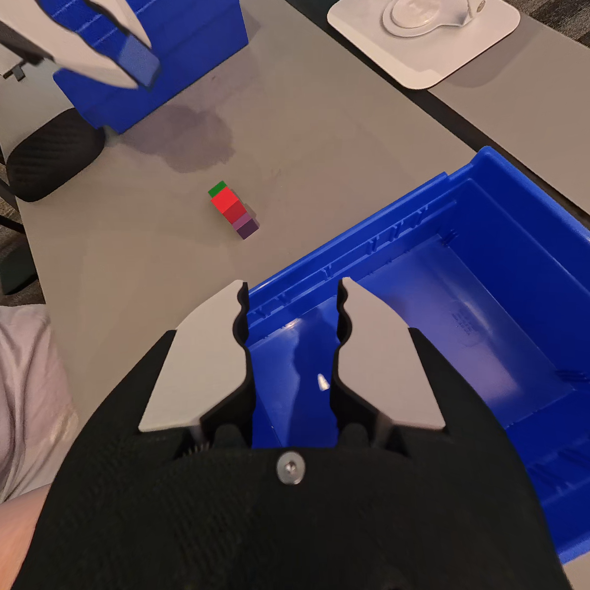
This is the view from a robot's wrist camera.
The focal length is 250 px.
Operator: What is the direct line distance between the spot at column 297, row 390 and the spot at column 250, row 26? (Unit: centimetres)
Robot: 57.9
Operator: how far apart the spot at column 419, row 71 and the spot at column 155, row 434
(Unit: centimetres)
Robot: 46.4
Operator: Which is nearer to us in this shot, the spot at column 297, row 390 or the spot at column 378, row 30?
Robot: spot at column 297, row 390
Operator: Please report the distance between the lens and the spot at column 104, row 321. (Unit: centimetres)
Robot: 33.8
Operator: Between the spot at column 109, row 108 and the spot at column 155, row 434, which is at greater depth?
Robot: spot at column 109, row 108
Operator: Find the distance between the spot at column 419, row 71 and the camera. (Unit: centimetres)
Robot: 32.4
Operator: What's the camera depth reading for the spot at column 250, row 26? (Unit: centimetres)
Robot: 41.7
